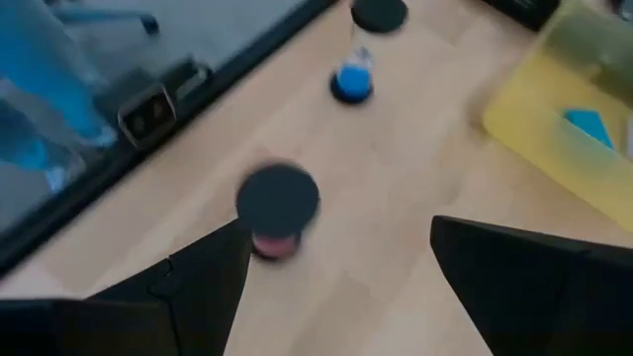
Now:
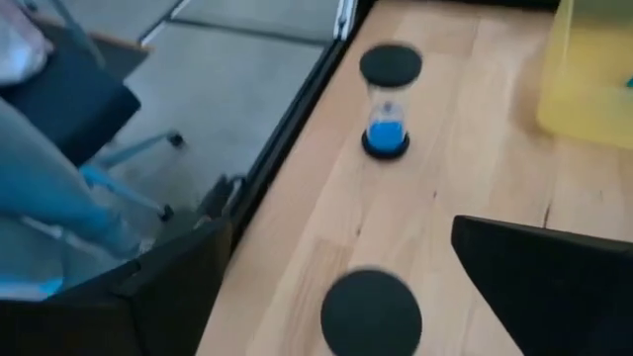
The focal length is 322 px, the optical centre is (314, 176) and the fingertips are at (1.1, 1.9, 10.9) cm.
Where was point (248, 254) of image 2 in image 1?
[190, 139]
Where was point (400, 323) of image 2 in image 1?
[300, 205]
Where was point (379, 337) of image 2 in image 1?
[279, 210]
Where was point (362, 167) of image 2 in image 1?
[322, 101]
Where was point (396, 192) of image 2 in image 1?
[343, 132]
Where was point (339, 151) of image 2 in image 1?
[308, 80]
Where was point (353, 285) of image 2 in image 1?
[273, 175]
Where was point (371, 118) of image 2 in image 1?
[346, 58]
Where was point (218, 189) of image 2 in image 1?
[181, 69]
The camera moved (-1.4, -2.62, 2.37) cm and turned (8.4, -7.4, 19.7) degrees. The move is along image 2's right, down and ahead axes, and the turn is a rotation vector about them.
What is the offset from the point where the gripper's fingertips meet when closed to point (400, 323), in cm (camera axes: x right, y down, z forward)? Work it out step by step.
In image 1: (300, 205)
Lens distortion: small
Without the rotation = (300, 205) rotated by (-8.4, 7.4, -19.7) degrees = (360, 249)
Shift in y = 249 - 323 = -74 px
Pixels from centre = 249 - 176 = 73 px
Depth = (focal length * move down - pixels from centre * move ahead) / shift = (322 * (-2.62) - 73 * 2.37) / (-74) = (-843.64 - 173.01) / (-74) = -1016.65 / (-74) = 13.7 cm
Right of the camera = (x - centre x) * depth / focal length = (400 - 314) * 13.7 / 322 = 3.7 cm
Down from the camera = (y - centre y) * depth / focal length = (323 - 176) * 13.7 / 322 = 6.3 cm
From the fingertips = (right, down, depth) - fingertips = (3.7, 6.3, 13.7) - (1.1, 1.9, 10.9) = (2.6, 4.4, 2.8) cm
Would the fingertips close on that exact spot? no
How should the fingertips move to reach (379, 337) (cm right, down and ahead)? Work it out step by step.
In image 1: (279, 210)
Lens distortion: small
Without the rotation = (279, 210) rotated by (-8.4, 7.4, -19.7) degrees = (342, 261)
Shift in y = 261 - 337 = -76 px
Pixels from centre = 261 - 176 = 85 px
Depth = (focal length * move down - pixels from centre * move ahead) / shift = (322 * (-2.62) - 85 * 2.37) / (-76) = (-843.64 - 201.45) / (-76) = -1045.09 / (-76) = 13.8 cm
Right of the camera = (x - centre x) * depth / focal length = (379 - 314) * 13.8 / 322 = 2.8 cm
Down from the camera = (y - centre y) * depth / focal length = (337 - 176) * 13.8 / 322 = 6.9 cm
From the fingertips = (right, down, depth) - fingertips = (2.8, 6.9, 13.8) - (1.1, 1.9, 10.9) = (1.7, 5.0, 2.9) cm
Would the fingertips close on that exact spot? no
